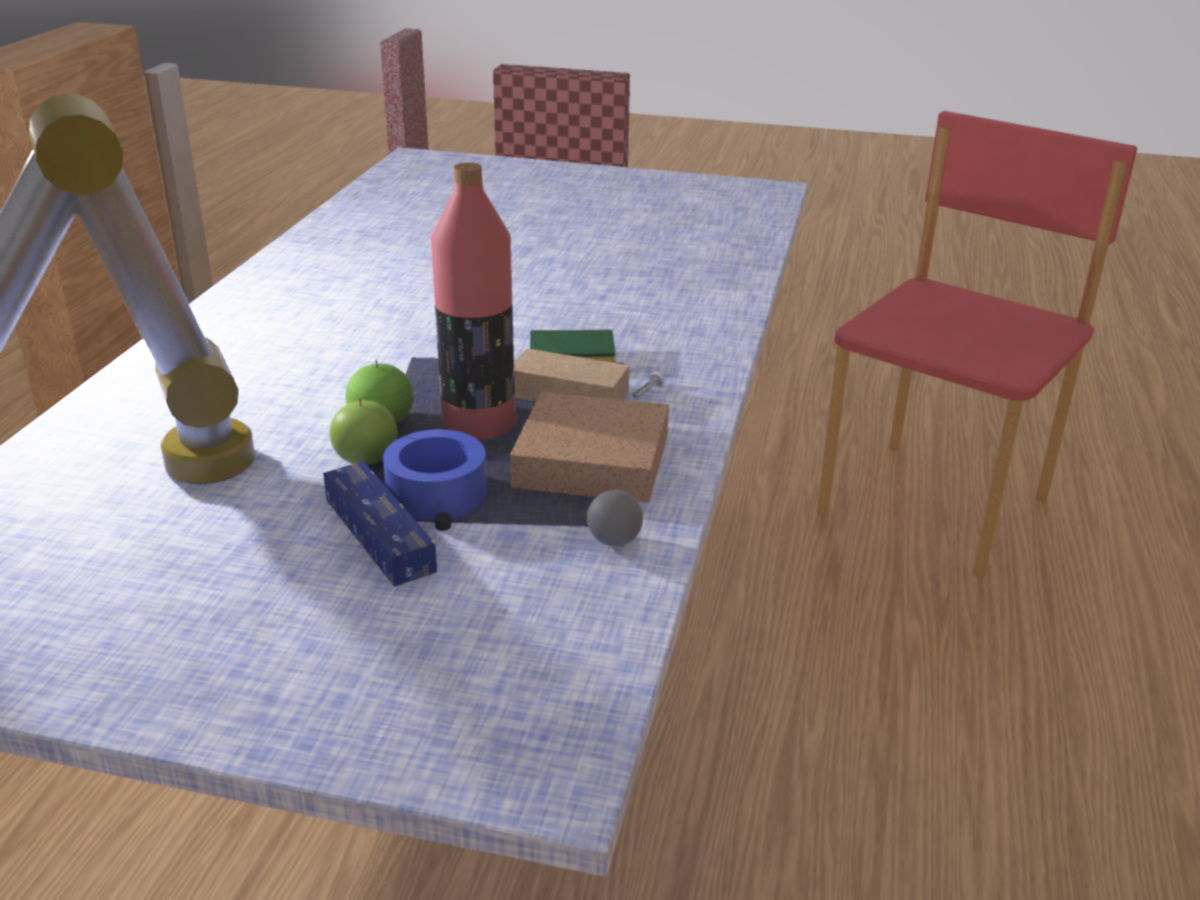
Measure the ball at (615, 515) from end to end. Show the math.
Physical span ~ 5.5 cm
Edges: (615, 490), (615, 545)
Span in the image = 545 - 490 = 55 px
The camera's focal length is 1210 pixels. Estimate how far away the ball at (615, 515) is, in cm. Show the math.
Depth = focal length * physical span / span in the image = 1210 * 5.5 / 55 = 121.0 cm
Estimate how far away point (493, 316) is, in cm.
133.9
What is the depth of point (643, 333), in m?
1.667
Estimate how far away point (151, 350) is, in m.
1.257
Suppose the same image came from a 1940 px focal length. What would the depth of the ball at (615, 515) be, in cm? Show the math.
Depth = focal length * physical span / span in the image = 1940 * 5.5 / 55 = 194.0 cm
